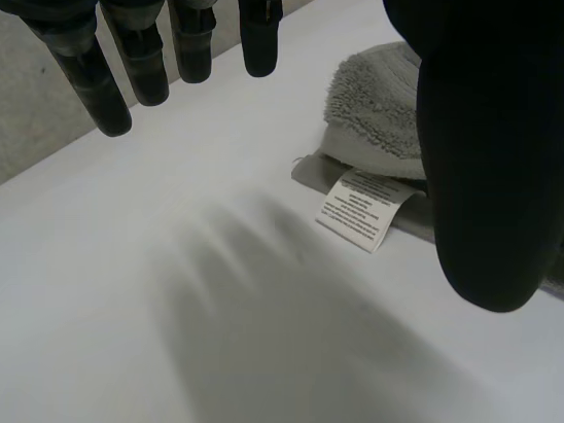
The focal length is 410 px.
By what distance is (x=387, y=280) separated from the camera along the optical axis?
0.259m

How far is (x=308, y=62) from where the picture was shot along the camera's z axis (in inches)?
20.64

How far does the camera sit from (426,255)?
0.869ft

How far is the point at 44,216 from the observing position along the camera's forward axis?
461 millimetres

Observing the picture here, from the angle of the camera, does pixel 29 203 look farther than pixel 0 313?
Yes

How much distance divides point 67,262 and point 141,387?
7.13 inches

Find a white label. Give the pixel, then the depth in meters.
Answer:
(362,210), 0.297 meters

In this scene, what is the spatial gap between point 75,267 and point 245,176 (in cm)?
18.0

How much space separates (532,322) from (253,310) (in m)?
0.166

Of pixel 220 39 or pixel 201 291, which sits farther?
pixel 220 39

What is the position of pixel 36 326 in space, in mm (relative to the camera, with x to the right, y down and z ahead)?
(-206, 97, 329)

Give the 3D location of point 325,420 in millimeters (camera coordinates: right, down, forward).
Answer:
(23, 111, 209)

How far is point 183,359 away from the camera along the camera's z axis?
0.263 metres

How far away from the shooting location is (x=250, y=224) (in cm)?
33.6

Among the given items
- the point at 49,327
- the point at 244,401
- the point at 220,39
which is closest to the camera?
the point at 244,401

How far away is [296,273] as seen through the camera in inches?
11.21

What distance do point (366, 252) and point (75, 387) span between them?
0.734ft

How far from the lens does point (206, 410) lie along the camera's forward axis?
233 mm
